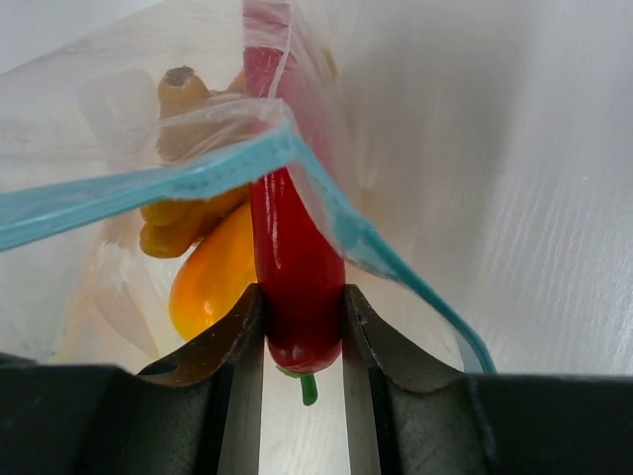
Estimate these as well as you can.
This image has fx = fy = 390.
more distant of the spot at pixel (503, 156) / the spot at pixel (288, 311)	spot at pixel (503, 156)
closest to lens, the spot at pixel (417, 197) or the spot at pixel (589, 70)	spot at pixel (589, 70)
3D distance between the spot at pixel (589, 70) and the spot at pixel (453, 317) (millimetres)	111
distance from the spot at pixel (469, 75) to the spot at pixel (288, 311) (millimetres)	126
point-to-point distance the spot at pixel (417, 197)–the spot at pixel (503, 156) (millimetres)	40
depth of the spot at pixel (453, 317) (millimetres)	176
